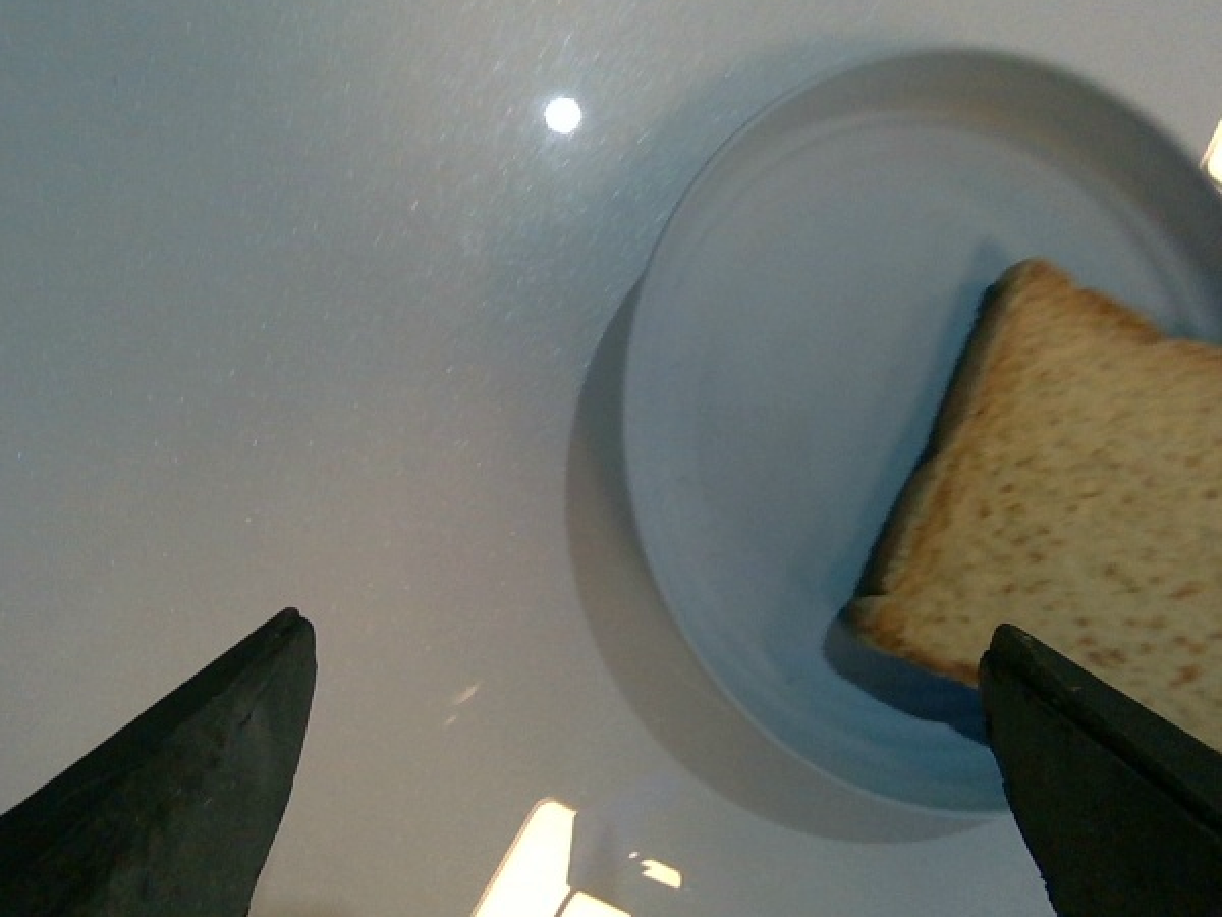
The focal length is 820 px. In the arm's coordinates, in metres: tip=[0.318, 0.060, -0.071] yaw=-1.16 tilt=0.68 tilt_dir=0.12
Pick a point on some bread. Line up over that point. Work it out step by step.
Bread: pixel (1080, 524)
Going straight down, the gripper lands at: (493, 605)
Error right in the picture ≈ 0.137 m
Error up in the picture ≈ 0.023 m
Picture right, in the arm's axes = (cos(yaw), sin(yaw)) = (cos(-1.16), sin(-1.16)) = (0.399, -0.917)
Picture up, in the arm's axes = (-sin(yaw), cos(yaw)) = (0.917, 0.399)
Move = error right × picture right + error up × picture up = 0.137 × (0.399, -0.917) + 0.023 × (0.917, 0.399) = (0.076, -0.116) m
Goal = tip + move = (0.318, 0.060) + (0.076, -0.116) = (0.394, -0.056) m
Distance to move = √(0.076² + (-0.116)²) = 0.139 m
Lined up before the move (within 0.02 m)? 0.139 ≥ 0.02, so no
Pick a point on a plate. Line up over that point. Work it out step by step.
Plate: pixel (795, 382)
Going straight down, the gripper lands at: (493, 605)
Error right in the picture ≈ 0.080 m
Error up in the picture ≈ 0.062 m
Picture right, in the arm's axes = (cos(yaw), sin(yaw)) = (cos(-1.16), sin(-1.16)) = (0.399, -0.917)
Picture up, in the arm's axes = (-sin(yaw), cos(yaw)) = (0.917, 0.399)
Move = error right × picture right + error up × picture up = 0.080 × (0.399, -0.917) + 0.062 × (0.917, 0.399) = (0.089, -0.049) m
Goal = tip + move = (0.318, 0.060) + (0.089, -0.049) = (0.407, 0.011) m
Distance to move = √(0.089² + (-0.049)²) = 0.102 m
Lined up before the move (within 0.02 m)? 0.102 ≥ 0.02, so no
